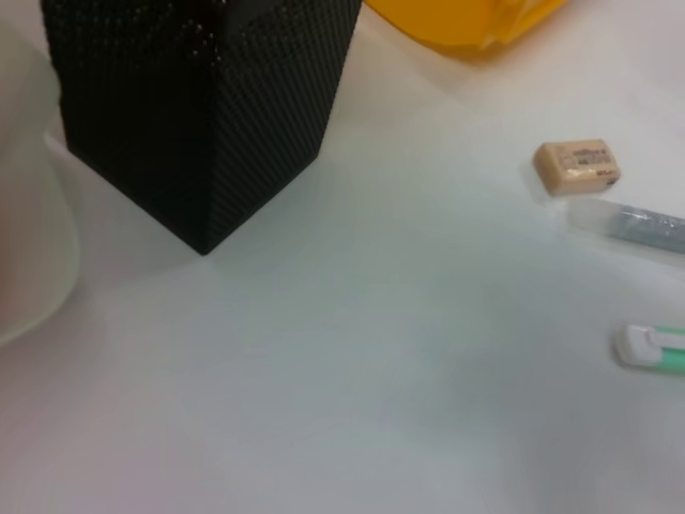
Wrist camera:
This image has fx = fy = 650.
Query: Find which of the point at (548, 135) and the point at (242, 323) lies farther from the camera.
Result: point at (548, 135)
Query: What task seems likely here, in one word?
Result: Tidying
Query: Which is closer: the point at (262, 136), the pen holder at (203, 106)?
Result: pen holder at (203, 106)
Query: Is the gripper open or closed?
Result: It can't be told from this photo, as the gripper's jaws aren't clearly visible.
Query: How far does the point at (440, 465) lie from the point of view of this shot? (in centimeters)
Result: 22
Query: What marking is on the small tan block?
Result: It has small dark printed lettering on it.
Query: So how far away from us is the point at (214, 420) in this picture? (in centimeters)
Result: 21
